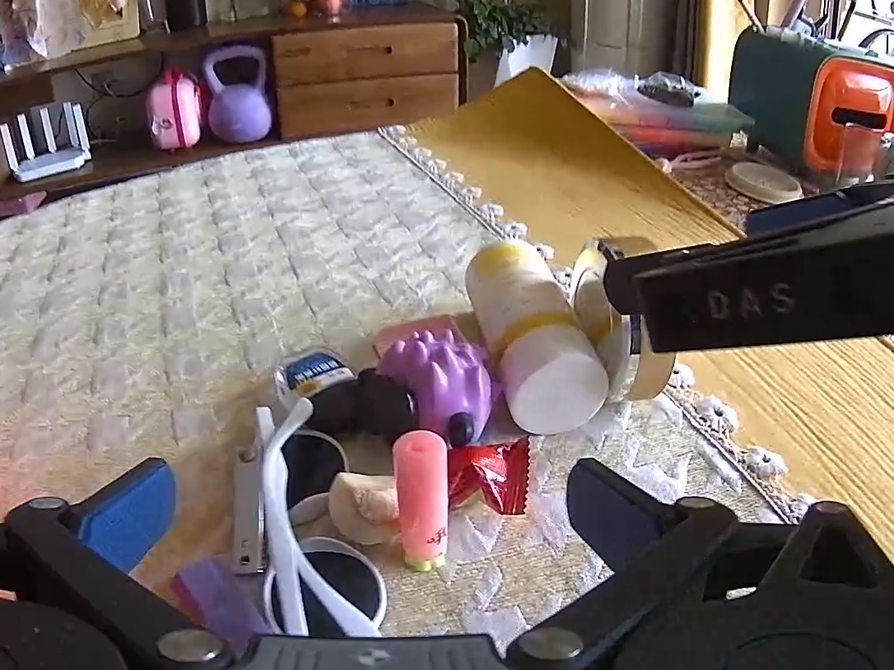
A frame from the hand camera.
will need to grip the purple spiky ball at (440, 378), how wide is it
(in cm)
4.8 cm
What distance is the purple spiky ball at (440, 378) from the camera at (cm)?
23.0 cm
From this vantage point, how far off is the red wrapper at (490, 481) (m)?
0.217 m
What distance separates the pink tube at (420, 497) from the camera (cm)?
18.6 cm
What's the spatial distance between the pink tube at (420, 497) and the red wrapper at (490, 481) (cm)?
4.2 cm
